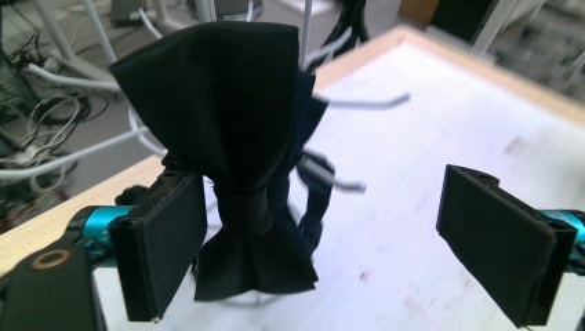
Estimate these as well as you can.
Depth reading at the spot at (460, 62) (meters)? A rough figure will do. Number only.
Answer: 0.64
What is the distance between the spot at (460, 62) and the spot at (44, 188), measured point to point (meters)? A rough figure will do. Number only.
Answer: 1.39
Please compute the straight-line distance between the spot at (331, 40) and the spot at (373, 221). (Unit: meters) A rough figure will do. Number only.
Answer: 1.31
Could you check which is nearer to the camera, the spot at (331, 40) or the spot at (373, 221)?
Answer: spot at (373, 221)
Give the depth of the spot at (44, 188) relative to the camera. (Unit: meters) A rough figure will do. Number only.
Answer: 1.10
How far into the scene is the spot at (483, 29), counting from the camera (meters)? A rough figure will do. Number only.
Answer: 1.80
